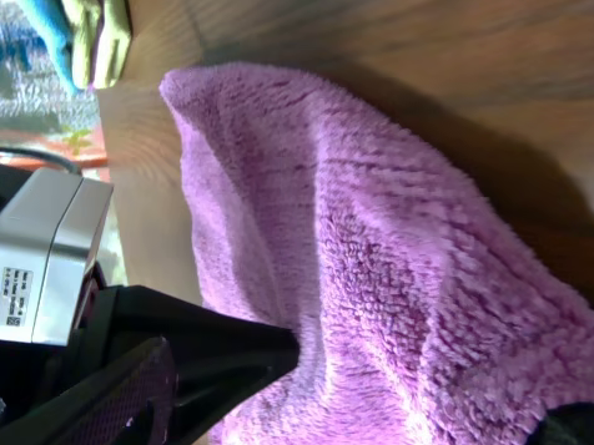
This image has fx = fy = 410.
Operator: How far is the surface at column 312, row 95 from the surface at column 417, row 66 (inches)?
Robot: I get 1.5 inches.
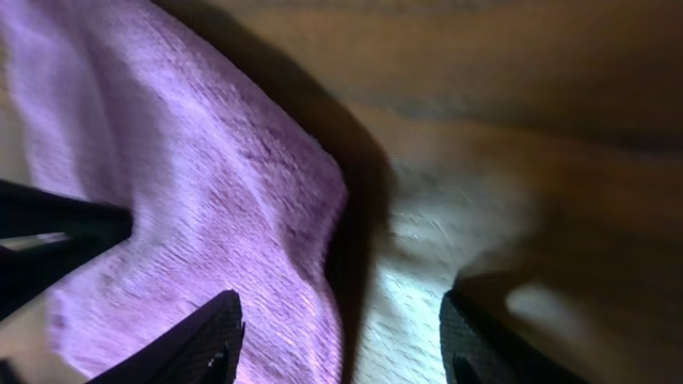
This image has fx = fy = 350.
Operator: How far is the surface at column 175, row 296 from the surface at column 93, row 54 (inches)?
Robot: I get 5.0 inches.
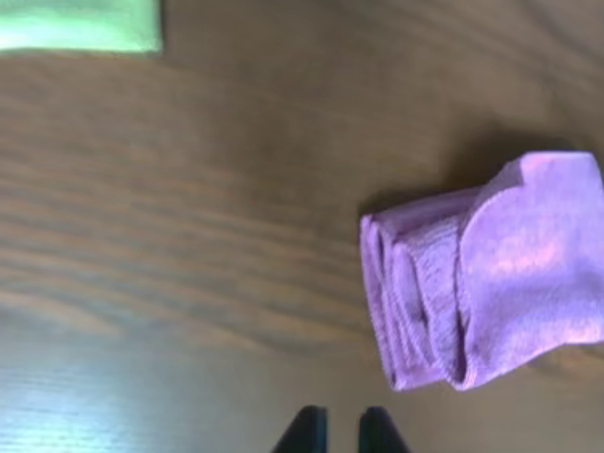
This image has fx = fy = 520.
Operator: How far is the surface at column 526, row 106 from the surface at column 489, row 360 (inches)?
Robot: I get 6.8 inches.
